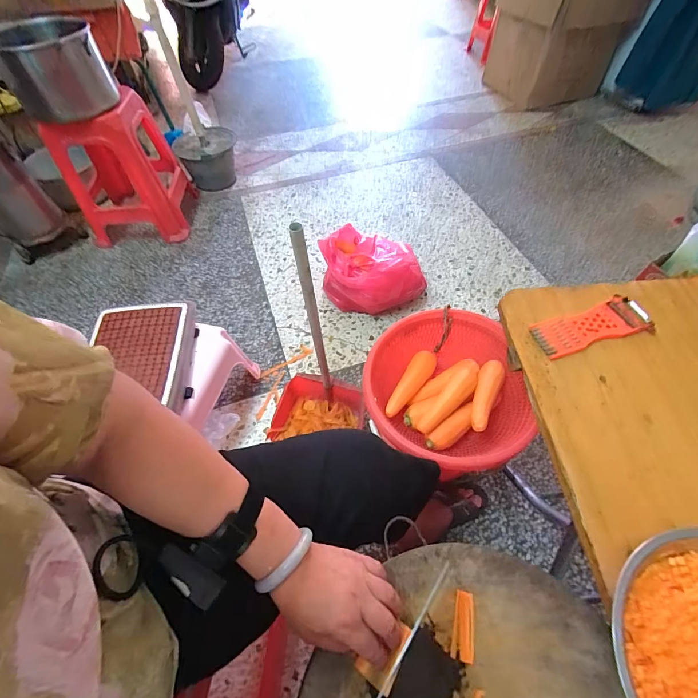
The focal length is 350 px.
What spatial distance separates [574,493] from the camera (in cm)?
39.6

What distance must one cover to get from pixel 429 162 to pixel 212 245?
1.23m

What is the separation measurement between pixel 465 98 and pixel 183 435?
262.6 centimetres

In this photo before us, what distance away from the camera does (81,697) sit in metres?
0.22

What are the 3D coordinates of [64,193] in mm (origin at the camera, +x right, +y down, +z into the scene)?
(-1227, -673, 1518)

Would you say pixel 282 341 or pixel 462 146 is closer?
pixel 282 341

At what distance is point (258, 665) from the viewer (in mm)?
770

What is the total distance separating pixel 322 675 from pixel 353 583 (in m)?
0.11

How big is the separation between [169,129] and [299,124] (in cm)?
86.2

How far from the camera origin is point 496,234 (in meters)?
1.53

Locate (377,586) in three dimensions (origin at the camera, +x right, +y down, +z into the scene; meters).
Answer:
(0.029, 0.243, 0.359)

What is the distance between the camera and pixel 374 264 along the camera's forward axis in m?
1.13

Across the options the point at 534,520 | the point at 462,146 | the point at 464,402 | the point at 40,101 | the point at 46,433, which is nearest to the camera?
the point at 46,433

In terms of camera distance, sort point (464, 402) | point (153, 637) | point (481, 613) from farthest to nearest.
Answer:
point (464, 402)
point (481, 613)
point (153, 637)

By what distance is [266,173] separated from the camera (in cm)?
183.0

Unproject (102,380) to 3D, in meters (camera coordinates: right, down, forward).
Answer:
(-0.182, 0.023, 0.259)

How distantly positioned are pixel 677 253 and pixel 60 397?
57.00 inches

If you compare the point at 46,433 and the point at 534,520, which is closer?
the point at 46,433

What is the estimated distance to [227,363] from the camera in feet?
3.17

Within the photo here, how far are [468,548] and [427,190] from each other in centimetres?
170.8

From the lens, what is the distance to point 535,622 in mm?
381

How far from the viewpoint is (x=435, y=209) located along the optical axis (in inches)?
65.09

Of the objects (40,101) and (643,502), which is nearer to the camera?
(643,502)
